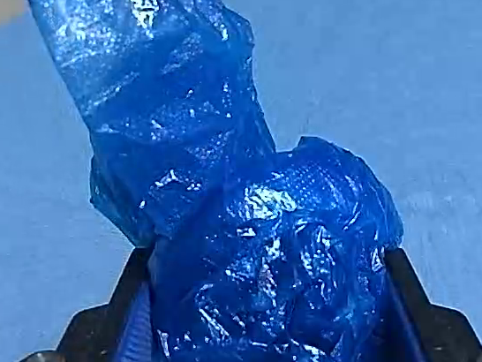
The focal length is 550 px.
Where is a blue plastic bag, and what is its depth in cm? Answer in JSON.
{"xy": [266, 245], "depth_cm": 10.1}
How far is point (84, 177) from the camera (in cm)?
43.0
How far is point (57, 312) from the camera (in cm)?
33.0
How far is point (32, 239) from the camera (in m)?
0.38
